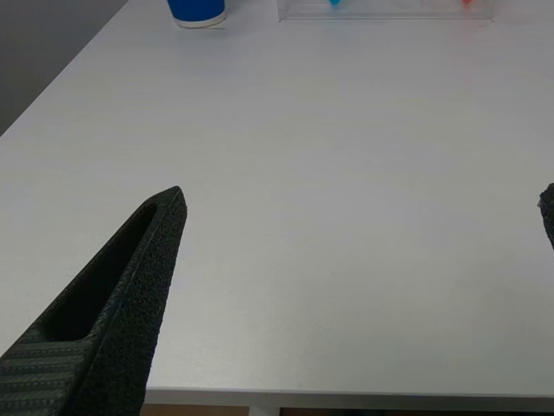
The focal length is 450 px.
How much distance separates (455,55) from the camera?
0.417 metres

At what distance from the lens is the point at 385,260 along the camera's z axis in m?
0.253

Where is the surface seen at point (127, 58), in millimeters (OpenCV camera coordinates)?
(-146, -149, 472)

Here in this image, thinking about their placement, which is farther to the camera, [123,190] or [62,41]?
[62,41]

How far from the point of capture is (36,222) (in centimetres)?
30.9

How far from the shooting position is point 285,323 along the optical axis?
0.761 ft

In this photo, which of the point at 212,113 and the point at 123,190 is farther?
the point at 212,113

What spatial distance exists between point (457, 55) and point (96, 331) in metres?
0.427

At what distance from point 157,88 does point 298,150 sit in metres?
0.163

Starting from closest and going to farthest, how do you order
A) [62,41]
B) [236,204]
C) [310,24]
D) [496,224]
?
[496,224]
[236,204]
[310,24]
[62,41]

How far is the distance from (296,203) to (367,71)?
0.597ft

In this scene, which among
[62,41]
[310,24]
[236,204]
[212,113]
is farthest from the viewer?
[62,41]

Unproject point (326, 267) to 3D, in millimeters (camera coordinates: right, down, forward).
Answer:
(29, 34, 255)

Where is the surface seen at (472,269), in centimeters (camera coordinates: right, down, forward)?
(10.9, 3.5, 24.0)

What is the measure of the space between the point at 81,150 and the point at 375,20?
32.8 centimetres

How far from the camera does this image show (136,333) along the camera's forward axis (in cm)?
9.2

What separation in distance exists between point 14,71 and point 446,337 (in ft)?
3.103

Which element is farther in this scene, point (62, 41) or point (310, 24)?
point (62, 41)

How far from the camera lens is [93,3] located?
77.7 centimetres

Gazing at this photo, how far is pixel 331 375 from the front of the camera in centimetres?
20.9

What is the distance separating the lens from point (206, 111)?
38.7cm

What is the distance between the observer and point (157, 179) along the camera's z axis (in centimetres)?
32.8

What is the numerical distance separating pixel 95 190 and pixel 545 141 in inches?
12.75
